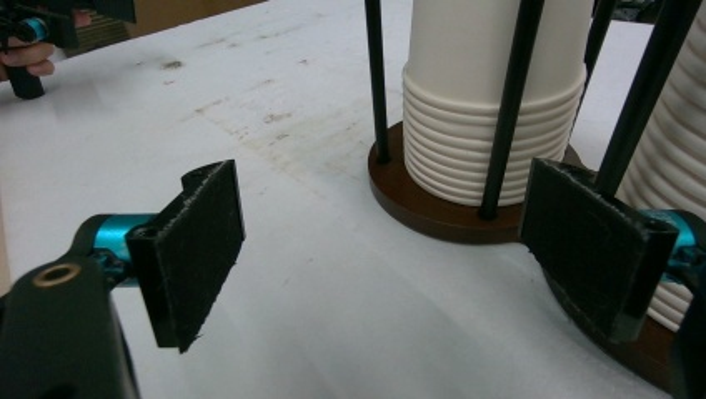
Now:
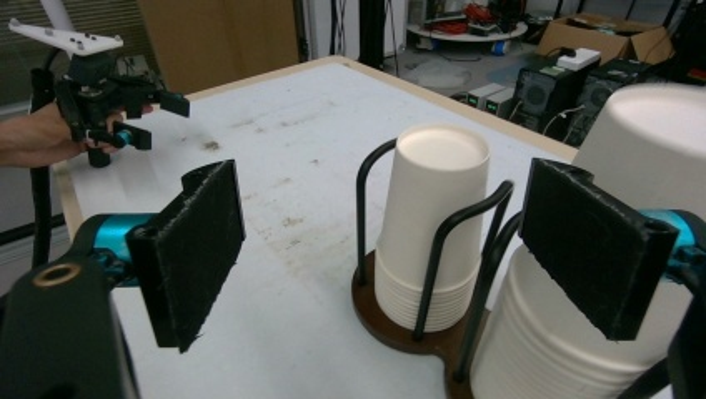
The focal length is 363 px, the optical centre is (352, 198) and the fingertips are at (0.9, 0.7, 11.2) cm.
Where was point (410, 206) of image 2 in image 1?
out of view
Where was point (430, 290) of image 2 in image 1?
[515, 105]
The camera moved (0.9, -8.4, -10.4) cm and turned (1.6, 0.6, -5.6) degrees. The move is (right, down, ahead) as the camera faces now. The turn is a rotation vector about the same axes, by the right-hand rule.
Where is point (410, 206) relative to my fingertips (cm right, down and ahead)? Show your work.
Same point in image 1: out of view, so can't triangulate
Estimated depth: about 20.9 cm
Right of the camera = (x - centre x) * depth / focal length = (410 - 352) * 20.9 / 363 = 3.3 cm
Down from the camera = (y - centre y) * depth / focal length = (206 - 198) * 20.9 / 363 = 0.5 cm
Offset = (right, down, depth) - fingertips = (3.3, 0.5, 20.9) - (0.9, 0.7, 11.2) = (2.4, -0.2, 9.7) cm
Between the fingers? no
